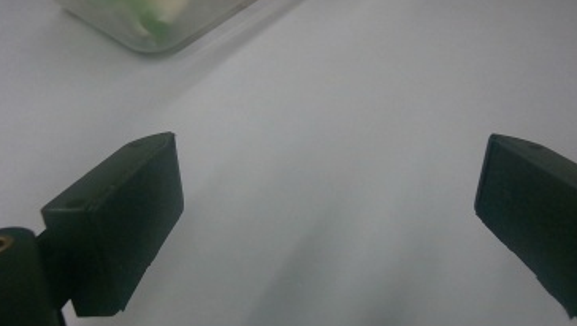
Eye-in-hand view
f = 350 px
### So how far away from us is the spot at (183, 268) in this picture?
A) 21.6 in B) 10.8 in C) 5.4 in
C

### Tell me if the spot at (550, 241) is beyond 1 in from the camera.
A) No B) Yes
B

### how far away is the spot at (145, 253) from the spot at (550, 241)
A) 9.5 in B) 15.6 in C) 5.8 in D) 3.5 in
D

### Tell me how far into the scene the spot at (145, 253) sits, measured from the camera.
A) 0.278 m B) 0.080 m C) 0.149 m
B

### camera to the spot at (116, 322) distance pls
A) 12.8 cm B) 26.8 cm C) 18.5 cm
A

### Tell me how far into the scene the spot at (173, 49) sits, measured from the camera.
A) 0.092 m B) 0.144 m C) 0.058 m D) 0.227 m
D

